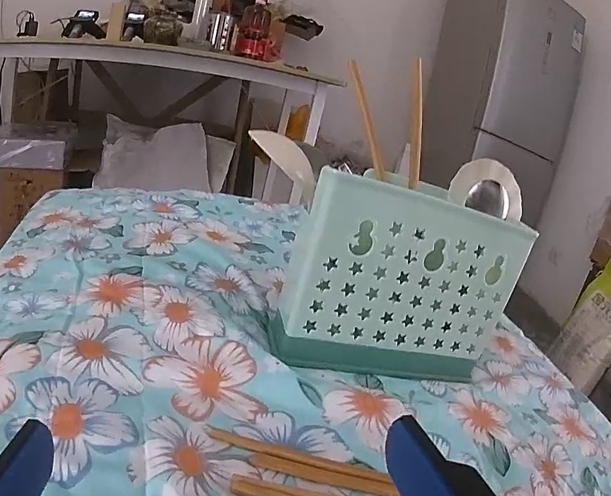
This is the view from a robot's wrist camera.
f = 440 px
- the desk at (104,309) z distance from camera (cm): 27.4
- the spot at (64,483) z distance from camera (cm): 15.2
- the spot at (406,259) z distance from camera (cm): 29.9
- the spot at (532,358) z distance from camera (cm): 41.1
